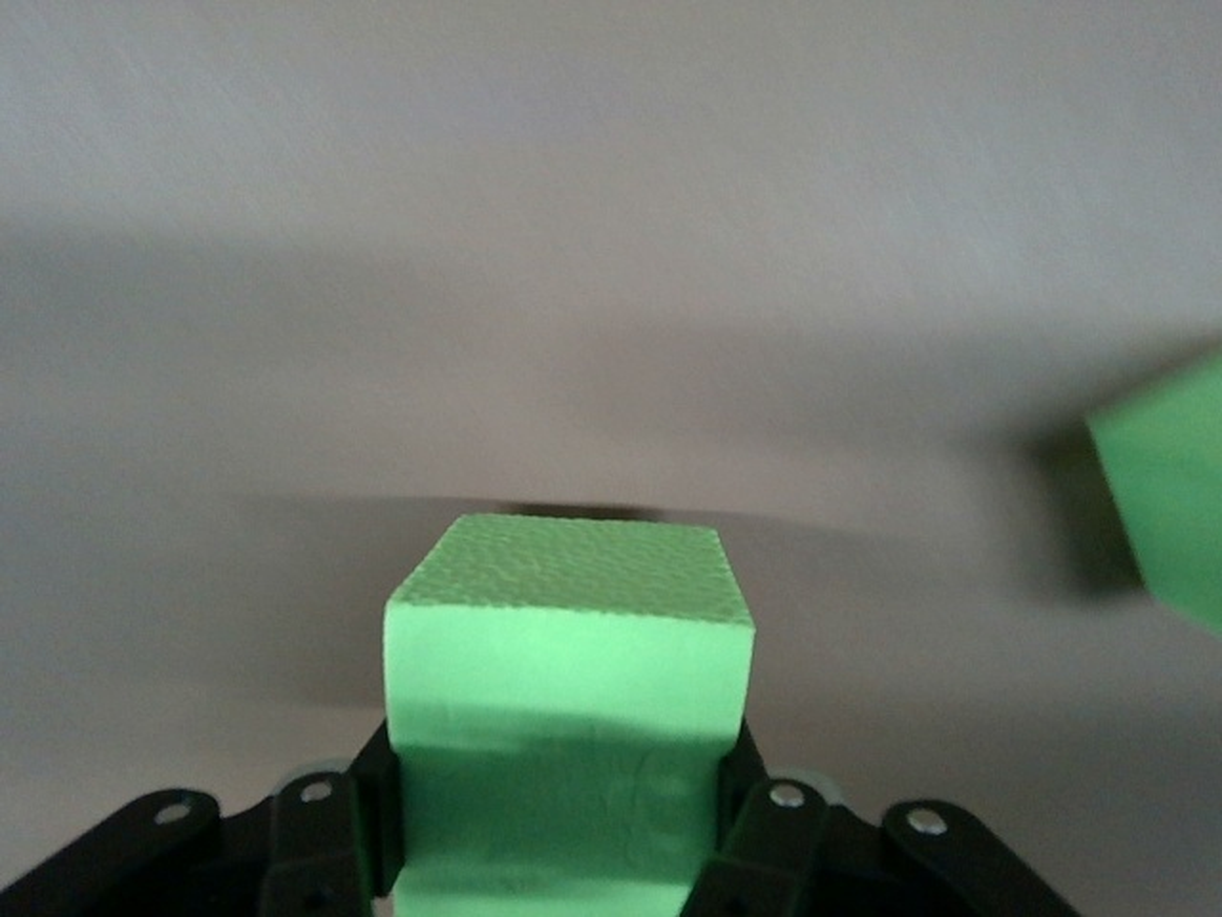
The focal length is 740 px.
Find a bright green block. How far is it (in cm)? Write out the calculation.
Location: (569, 654)
Edges: (388, 716), (741, 716)
Size in the image = 741 - 388 = 353 px
Physical size ≈ 5.9 cm
Distance from the camera = focal length * physical size / size in the image = 740 * 5.9 / 353 = 12.4 cm
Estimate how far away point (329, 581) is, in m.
0.196
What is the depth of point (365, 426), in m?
0.185
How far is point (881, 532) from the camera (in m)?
0.203
